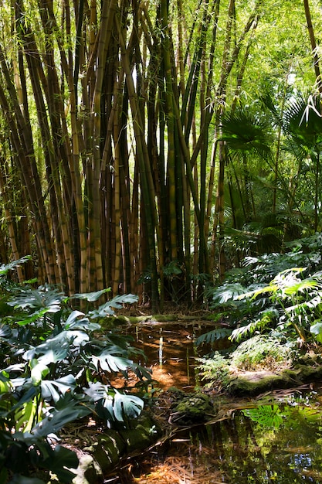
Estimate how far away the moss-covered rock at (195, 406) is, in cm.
162.5
